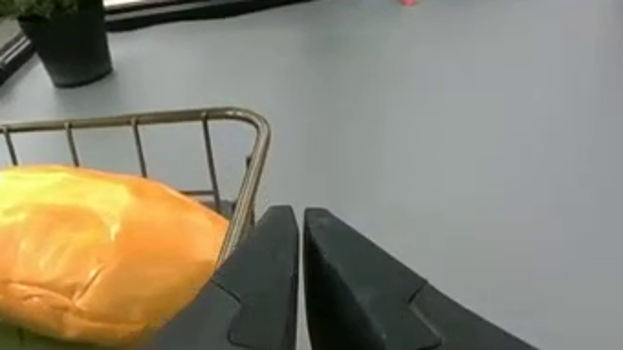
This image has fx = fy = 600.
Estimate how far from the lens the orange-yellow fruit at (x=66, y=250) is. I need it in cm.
Estimated at 17.9 cm.
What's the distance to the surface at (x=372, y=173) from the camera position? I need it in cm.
I'd estimate 32.9 cm.
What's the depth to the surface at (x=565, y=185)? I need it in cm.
Approximately 30.5 cm.
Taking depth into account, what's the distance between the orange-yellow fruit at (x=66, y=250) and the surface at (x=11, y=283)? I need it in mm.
roughly 18 mm
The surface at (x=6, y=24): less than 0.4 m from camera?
no
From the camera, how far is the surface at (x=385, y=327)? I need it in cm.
The surface at (x=385, y=327) sits about 6.6 cm away.
